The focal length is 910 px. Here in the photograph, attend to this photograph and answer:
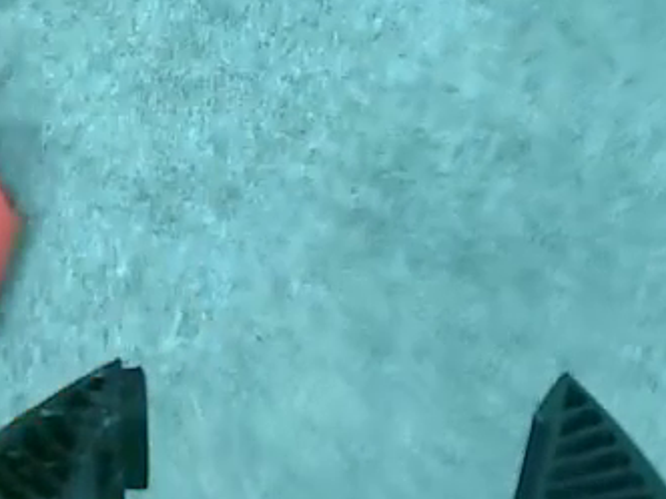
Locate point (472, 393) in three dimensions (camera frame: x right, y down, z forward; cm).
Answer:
(3.7, 3.9, 25.5)

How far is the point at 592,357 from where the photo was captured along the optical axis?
26.7cm

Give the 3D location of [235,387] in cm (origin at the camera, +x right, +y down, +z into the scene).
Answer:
(-2.5, 3.6, 23.3)

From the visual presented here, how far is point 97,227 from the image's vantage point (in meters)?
0.218

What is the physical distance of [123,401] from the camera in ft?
0.401

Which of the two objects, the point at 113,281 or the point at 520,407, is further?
the point at 520,407

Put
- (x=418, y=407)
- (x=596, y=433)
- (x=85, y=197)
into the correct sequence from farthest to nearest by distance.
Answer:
(x=418, y=407) > (x=85, y=197) > (x=596, y=433)

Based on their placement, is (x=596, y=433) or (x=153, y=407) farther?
(x=153, y=407)

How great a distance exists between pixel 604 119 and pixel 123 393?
7.15 inches

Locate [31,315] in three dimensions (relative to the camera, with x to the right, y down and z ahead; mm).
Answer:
(-73, 16, 214)

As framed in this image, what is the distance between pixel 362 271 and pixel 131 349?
2.51 inches

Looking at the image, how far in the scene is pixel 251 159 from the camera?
9.03 inches

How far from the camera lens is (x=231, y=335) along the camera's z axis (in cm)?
23.1

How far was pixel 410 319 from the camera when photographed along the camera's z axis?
0.812ft

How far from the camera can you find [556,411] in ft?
0.405

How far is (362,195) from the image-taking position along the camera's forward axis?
0.240 metres

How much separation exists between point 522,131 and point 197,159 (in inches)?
3.52

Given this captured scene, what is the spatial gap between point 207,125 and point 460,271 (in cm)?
7.9

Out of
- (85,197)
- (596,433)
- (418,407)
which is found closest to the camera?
(596,433)

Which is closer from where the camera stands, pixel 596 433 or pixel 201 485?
pixel 596 433

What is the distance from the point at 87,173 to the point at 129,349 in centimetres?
4.5

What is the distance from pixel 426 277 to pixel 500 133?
0.043 metres

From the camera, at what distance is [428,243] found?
24.8 centimetres
